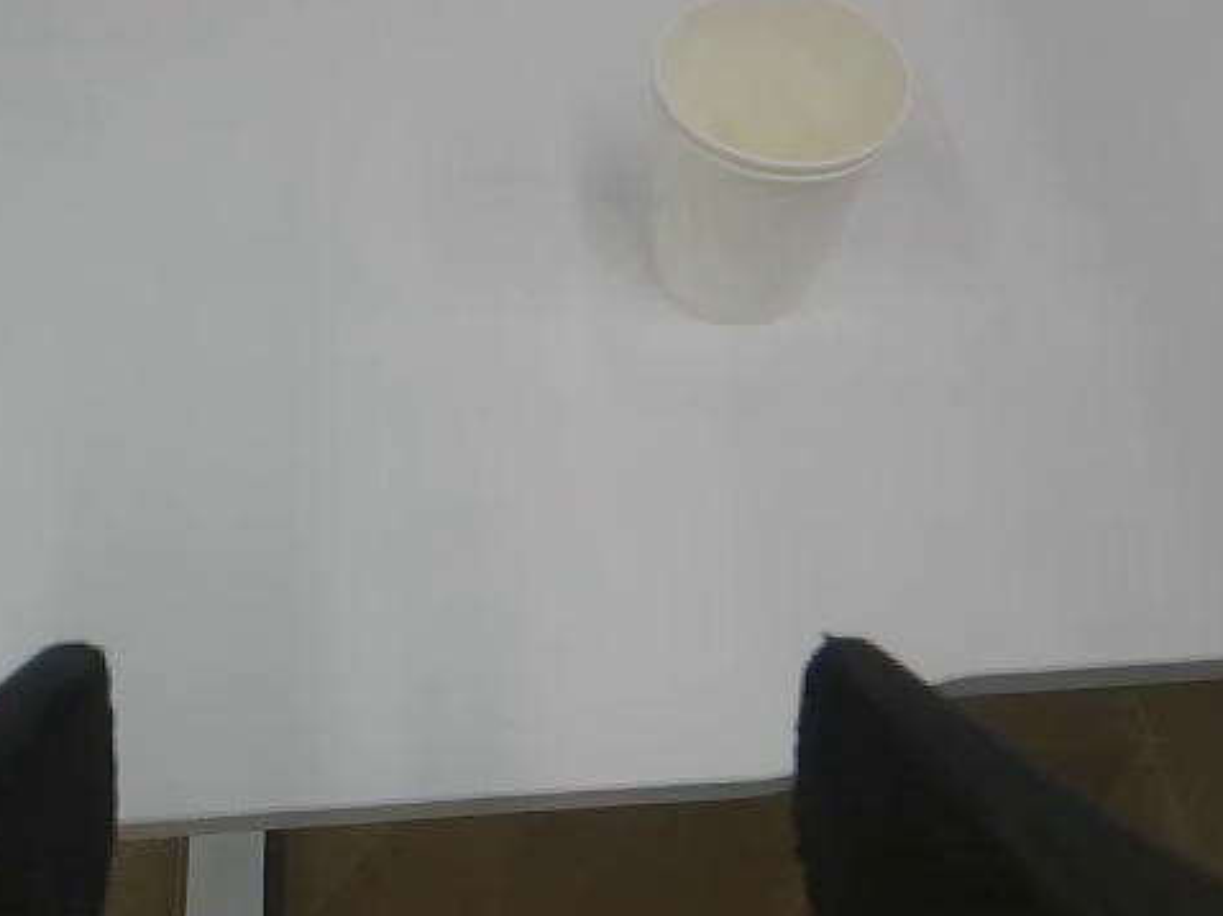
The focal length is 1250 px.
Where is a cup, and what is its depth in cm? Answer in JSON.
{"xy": [781, 88], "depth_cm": 40.7}
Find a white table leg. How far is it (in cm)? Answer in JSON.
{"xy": [223, 863], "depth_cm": 102.8}
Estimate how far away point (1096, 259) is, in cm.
44.3
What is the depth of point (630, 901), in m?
1.006
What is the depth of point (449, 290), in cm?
44.4
